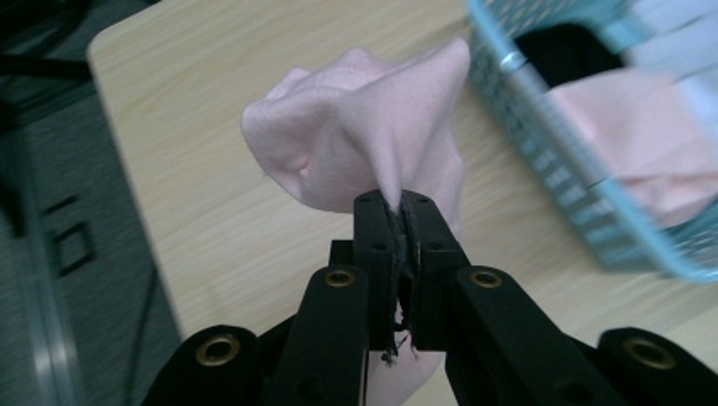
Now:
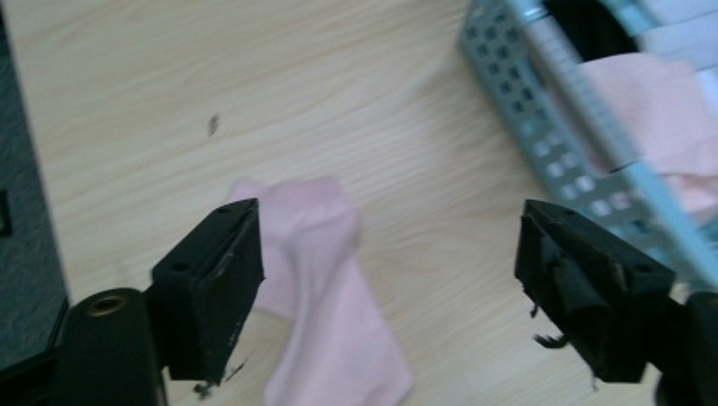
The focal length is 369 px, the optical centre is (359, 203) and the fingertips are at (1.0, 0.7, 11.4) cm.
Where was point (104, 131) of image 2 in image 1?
[185, 180]
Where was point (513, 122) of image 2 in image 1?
[516, 141]
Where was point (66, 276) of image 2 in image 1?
[171, 295]
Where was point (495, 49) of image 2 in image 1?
[493, 84]
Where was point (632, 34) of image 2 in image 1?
[617, 51]
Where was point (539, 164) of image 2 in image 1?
[540, 176]
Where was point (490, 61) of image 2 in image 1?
[489, 94]
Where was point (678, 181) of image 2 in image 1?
[663, 182]
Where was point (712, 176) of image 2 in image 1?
[696, 175]
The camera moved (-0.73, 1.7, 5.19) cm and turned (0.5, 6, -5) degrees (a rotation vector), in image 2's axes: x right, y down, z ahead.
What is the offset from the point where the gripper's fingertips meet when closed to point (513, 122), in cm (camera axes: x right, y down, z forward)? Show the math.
In image 1: (516, 141)
Lens distortion: small
Without the rotation = (516, 141) rotated by (-0.5, -6, 5) degrees = (476, 158)
Disparity in x = 476 - 513 = -37 px
Pixels from centre = 476 - 359 = 117 px
Depth = (focal length × move right - pixels from centre × move ahead) / disparity = (369 × (-0.73) - 117 × 5.19) / (-37) = (-269.37 - 607.23) / (-37) = -876.6 / (-37) = 23.7 cm
Right of the camera = (x - centre x) × depth / focal length = (513 - 359) × 23.7 / 369 = 9.9 cm
Down from the camera = (y - centre y) × depth / focal length = (122 - 203) × 23.7 / 369 = -5.2 cm
From the fingertips = (right, down, depth) - fingertips = (9.9, -5.2, 23.7) - (1.0, 0.7, 11.4) = (8.9, -5.9, 12.3) cm
Is that point where the fingertips would close? no
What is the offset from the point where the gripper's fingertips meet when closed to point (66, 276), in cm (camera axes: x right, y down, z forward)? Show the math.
In image 1: (171, 295)
Lens distortion: small
Without the rotation = (171, 295) rotated by (-0.5, -6, 5) degrees = (111, 285)
Disparity in x = 111 - 66 = 45 px
Pixels from centre = 111 - 359 = -248 px
Depth = (focal length × move right - pixels from centre × move ahead) / disparity = (369 × (-0.73) - (-248) × 5.19) / 45 = (-269.37 - (-1287.12)) / 45 = 1017.75 / 45 = 22.6 cm
Right of the camera ≈ -18.1 cm
Down from the camera ≈ 4.6 cm
From the fingertips = (right, down, depth) - fingertips = (-18.1, 4.6, 22.6) - (1.0, 0.7, 11.4) = (-19.1, 3.9, 11.2) cm
Is that point where the fingertips would close? no
